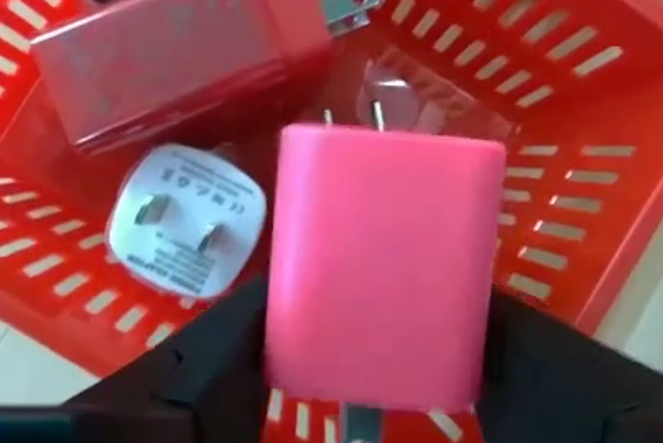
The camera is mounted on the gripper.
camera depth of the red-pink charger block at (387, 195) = 7.2 centimeters
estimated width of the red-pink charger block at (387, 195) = 3.1 centimeters
